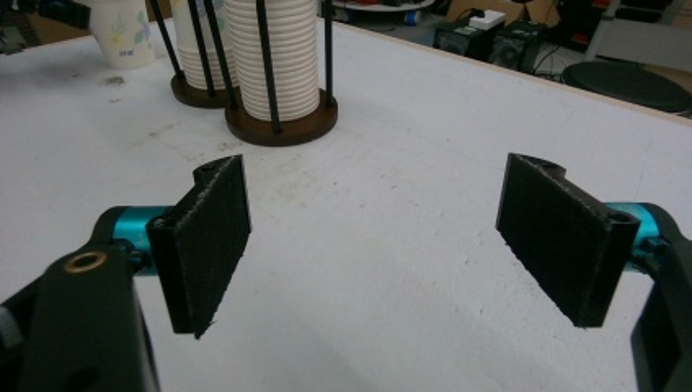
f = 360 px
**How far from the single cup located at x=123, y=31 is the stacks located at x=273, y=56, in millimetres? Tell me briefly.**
My estimate is 246 mm.

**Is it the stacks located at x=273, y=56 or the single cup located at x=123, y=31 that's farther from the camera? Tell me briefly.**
My answer is the single cup.

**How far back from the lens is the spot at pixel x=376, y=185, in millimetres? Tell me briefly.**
Roughly 270 mm from the viewpoint.

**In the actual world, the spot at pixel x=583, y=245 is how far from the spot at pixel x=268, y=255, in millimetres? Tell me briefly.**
Approximately 175 mm.

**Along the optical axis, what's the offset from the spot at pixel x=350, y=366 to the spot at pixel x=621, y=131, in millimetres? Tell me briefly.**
Roughly 169 mm farther from the camera.

